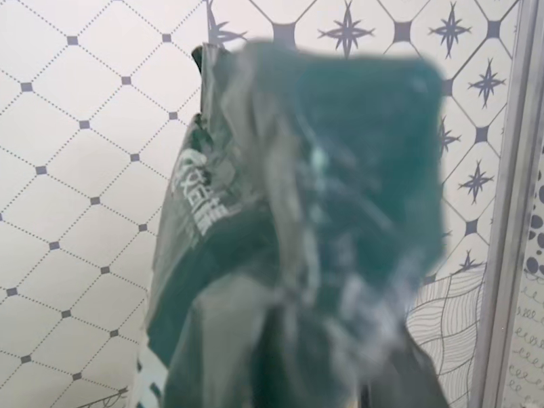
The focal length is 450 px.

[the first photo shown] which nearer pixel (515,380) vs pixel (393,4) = Pixel (393,4).
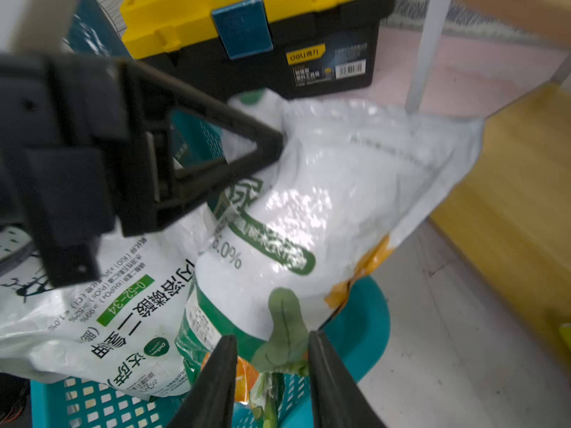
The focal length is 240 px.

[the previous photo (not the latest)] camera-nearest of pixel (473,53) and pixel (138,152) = Pixel (138,152).
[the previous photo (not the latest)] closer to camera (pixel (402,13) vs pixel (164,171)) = Pixel (164,171).
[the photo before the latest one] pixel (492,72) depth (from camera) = 0.540 m.
